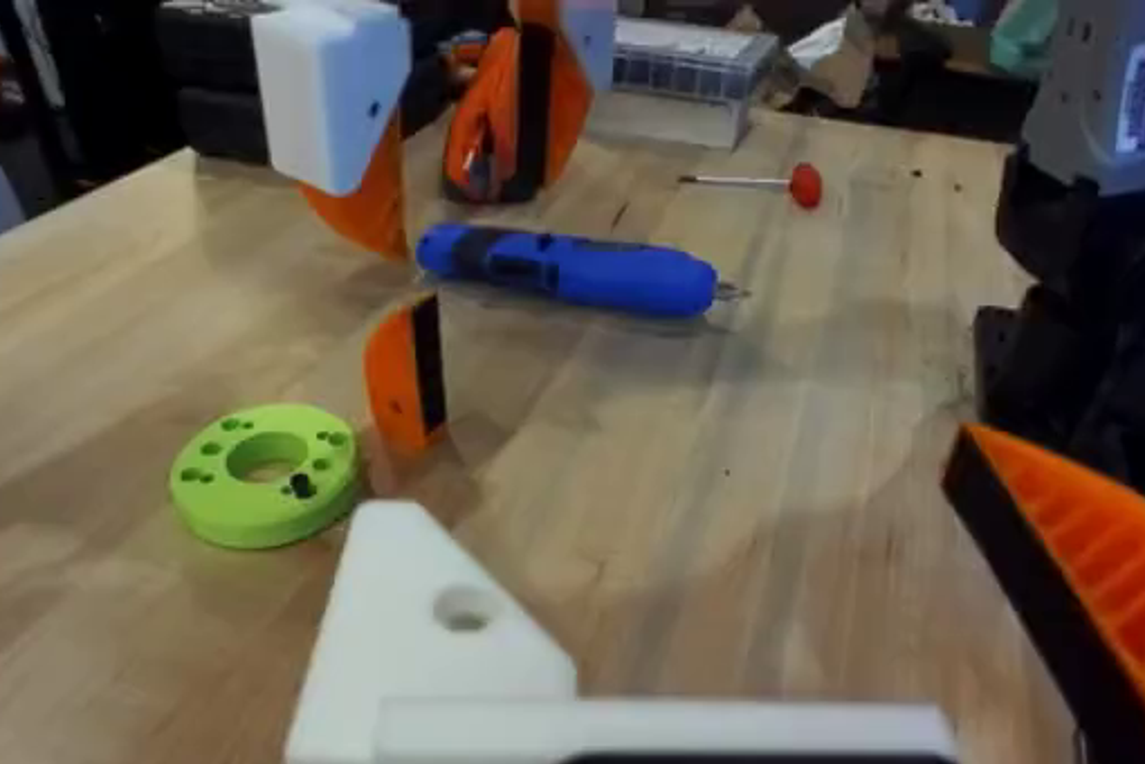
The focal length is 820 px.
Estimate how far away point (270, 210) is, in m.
0.669
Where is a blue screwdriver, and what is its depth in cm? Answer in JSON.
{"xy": [566, 268], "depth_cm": 53.6}
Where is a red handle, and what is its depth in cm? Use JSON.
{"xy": [802, 185], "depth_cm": 71.0}
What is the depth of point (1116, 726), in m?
0.144
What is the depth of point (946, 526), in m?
0.404
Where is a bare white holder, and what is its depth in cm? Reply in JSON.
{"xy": [432, 655], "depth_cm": 11.9}
